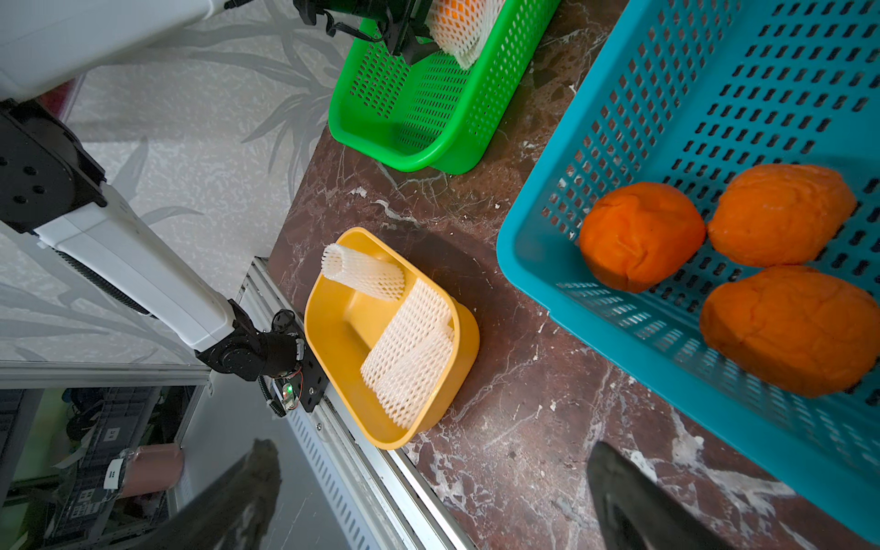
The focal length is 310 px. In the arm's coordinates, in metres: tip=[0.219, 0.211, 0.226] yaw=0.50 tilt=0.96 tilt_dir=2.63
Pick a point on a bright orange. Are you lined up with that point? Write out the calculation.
Bright orange: at (643, 232)
Going straight down, the gripper lands at: (588, 408)
Offset right in the image ~ 0.061 m
Offset up in the image ~ 0.106 m
Image right, in the arm's axes = (cos(yaw), sin(yaw)) = (cos(0.50), sin(0.50)) = (0.878, 0.479)
Image up, in the arm's axes = (-sin(yaw), cos(yaw)) = (-0.479, 0.878)
Move = offset right * image right + offset up * image up = 0.061 * (0.878, 0.479) + 0.106 * (-0.479, 0.878) = (0.003, 0.122) m
Target = tip + move = (0.219, 0.211) + (0.003, 0.122) = (0.222, 0.333) m
Distance to move = sqrt(0.003**2 + 0.122**2) = 0.122 m
Lined up (within 0.02 m)? 0.122 >= 0.02, so no
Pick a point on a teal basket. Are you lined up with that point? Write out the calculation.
Teal basket: at (722, 86)
Going straight down, the gripper lands at: (588, 408)
Offset right in the image ~ 0.130 m
Offset up in the image ~ 0.229 m
Image right, in the arm's axes = (cos(yaw), sin(yaw)) = (cos(0.50), sin(0.50)) = (0.878, 0.479)
Image up, in the arm's axes = (-sin(yaw), cos(yaw)) = (-0.479, 0.878)
Move = offset right * image right + offset up * image up = 0.130 * (0.878, 0.479) + 0.229 * (-0.479, 0.878) = (0.004, 0.263) m
Target = tip + move = (0.219, 0.211) + (0.004, 0.263) = (0.223, 0.474) m
Distance to move = sqrt(0.004**2 + 0.263**2) = 0.263 m
Lined up (within 0.02 m)? 0.263 >= 0.02, so no
